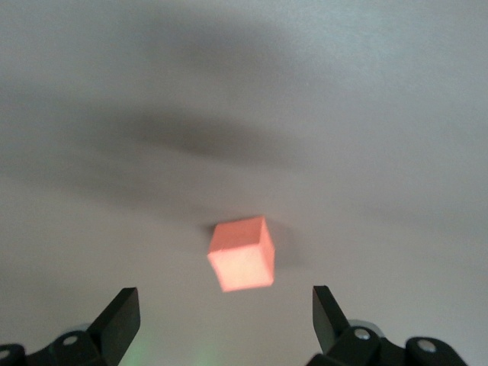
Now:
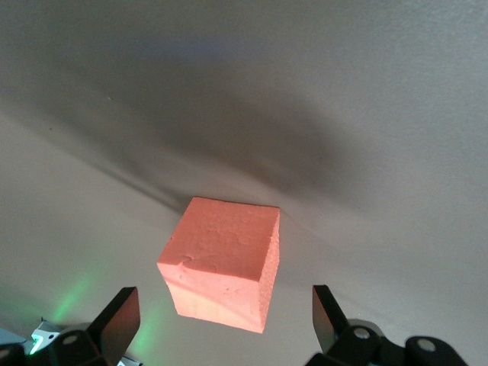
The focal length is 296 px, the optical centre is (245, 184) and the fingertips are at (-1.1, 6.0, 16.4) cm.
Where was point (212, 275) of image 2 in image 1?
[236, 250]
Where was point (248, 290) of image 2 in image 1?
[256, 252]
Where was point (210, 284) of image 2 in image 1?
[237, 257]
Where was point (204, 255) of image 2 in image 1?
[230, 243]
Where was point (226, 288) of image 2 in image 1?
[245, 255]
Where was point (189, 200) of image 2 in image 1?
[214, 227]
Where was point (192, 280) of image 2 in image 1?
[228, 258]
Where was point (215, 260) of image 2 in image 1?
[236, 243]
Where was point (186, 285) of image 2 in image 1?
[225, 263]
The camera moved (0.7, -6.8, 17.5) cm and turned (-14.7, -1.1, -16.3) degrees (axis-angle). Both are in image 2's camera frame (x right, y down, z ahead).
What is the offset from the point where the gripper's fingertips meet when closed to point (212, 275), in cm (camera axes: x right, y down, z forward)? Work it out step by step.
Same point in image 1: (236, 250)
Lens distortion: small
With the camera's turn undone = (236, 250) rotated by (14.7, 1.1, 16.3) degrees = (235, 170)
Parallax in y = 170 - 275 = -105 px
Pixels from centre = 170 - 184 = -14 px
Depth = (focal length * move down - pixels from centre * move ahead) / parallax = (296 * (-6.8) - (-14) * 17.5) / (-105) = (-2012.8 - (-245)) / (-105) = -1767.8 / (-105) = 16.8 cm
Right of the camera = (x - centre x) * depth / focal length = (212 - 245) * 16.8 / 296 = -1.9 cm
Down from the camera = (y - centre y) * depth / focal length = (275 - 184) * 16.8 / 296 = 5.2 cm
Offset = (right, down, depth) - fingertips = (-1.9, 5.2, 16.8) - (-1.1, 6.0, 16.4) = (-0.8, -0.8, 0.4) cm
If I closed now, would that point be between the fingertips? maybe
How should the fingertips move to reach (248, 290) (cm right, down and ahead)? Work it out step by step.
Same point in image 1: (256, 252)
Lens distortion: small
With the camera's turn undone = (256, 252) rotated by (14.7, 1.1, 16.3) degrees = (253, 177)
Parallax in y = 177 - 290 = -113 px
Pixels from centre = 177 - 184 = -7 px
Depth = (focal length * move down - pixels from centre * move ahead) / parallax = (296 * (-6.8) - (-7) * 17.5) / (-113) = (-2012.8 - (-122.5)) / (-113) = -1890.3 / (-113) = 16.7 cm
Right of the camera = (x - centre x) * depth / focal length = (248 - 245) * 16.7 / 296 = 0.2 cm
Down from the camera = (y - centre y) * depth / focal length = (290 - 184) * 16.7 / 296 = 6.0 cm
Offset = (right, down, depth) - fingertips = (0.2, 6.0, 16.7) - (-1.1, 6.0, 16.4) = (1.3, 0.0, 0.3) cm
If I closed now, would that point be between the fingertips? yes
